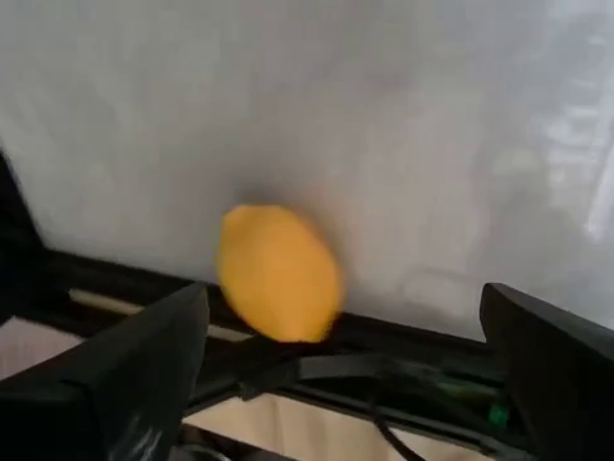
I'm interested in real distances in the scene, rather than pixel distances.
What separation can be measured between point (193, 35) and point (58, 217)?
176mm

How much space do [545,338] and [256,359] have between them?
17.5 cm

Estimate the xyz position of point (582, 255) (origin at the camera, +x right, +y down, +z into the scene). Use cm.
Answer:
(12.7, 1.1, 19.1)

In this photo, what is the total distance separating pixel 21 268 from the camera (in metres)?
0.296

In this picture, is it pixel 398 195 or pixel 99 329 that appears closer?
pixel 398 195

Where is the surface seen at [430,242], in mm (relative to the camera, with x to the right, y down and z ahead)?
(63, 6, 213)

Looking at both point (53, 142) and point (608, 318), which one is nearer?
point (608, 318)

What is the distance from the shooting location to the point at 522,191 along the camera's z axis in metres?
0.186

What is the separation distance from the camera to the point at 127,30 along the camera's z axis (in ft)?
0.676

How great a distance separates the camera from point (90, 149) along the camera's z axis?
252 millimetres

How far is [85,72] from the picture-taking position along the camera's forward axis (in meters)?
0.226

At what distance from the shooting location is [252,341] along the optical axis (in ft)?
0.788

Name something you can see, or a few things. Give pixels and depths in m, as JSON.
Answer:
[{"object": "black frame rail", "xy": [404, 338], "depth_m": 0.239}]

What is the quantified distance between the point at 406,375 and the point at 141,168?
0.194 m

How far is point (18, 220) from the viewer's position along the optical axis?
0.297 meters

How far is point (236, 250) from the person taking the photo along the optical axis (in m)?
0.212

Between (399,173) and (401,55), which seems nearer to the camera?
(401,55)

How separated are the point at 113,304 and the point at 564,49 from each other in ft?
0.988
